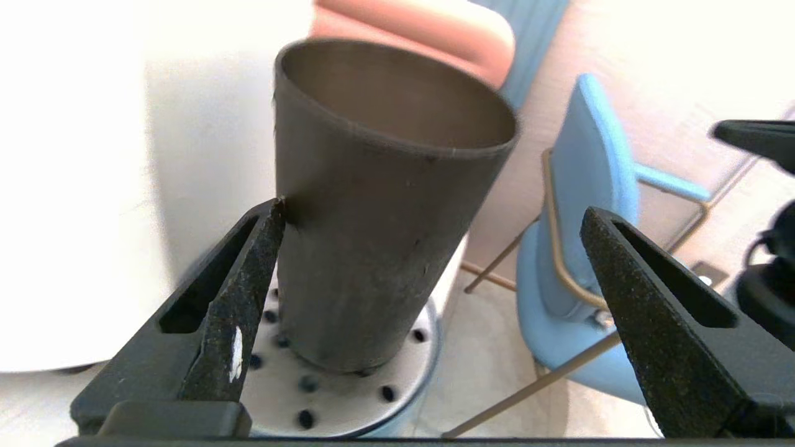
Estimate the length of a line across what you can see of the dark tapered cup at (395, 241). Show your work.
True size ~ 13.6 cm
Edges: (395, 48), (395, 353)
Size in the image = 353 - 48 = 305 px
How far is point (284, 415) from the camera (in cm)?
17.0
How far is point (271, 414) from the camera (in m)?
0.17
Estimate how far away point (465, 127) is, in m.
0.17
